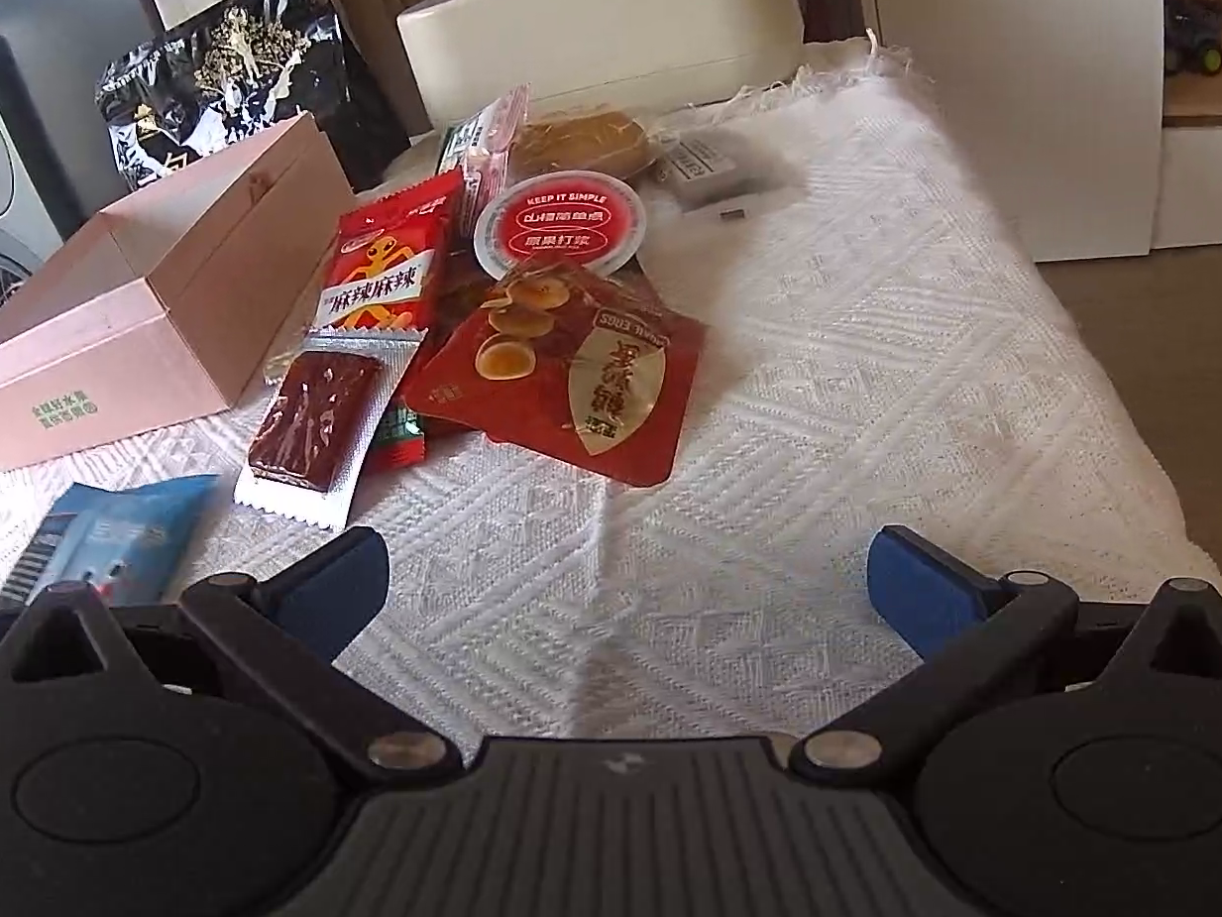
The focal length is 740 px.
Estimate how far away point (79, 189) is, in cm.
71.5
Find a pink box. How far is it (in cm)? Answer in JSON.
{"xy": [146, 325], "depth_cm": 25.0}
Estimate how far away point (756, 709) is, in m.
0.132
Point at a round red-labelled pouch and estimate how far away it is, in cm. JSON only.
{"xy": [586, 217], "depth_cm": 26.1}
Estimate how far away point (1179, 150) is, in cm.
86.1
